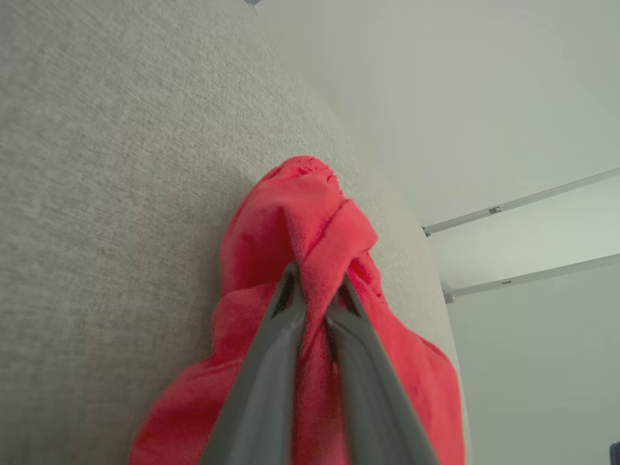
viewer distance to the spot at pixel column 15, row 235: 9.0 cm
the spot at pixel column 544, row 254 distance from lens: 117.5 cm
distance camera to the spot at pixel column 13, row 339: 8.3 cm
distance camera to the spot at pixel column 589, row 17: 57.9 cm
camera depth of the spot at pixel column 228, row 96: 19.6 cm
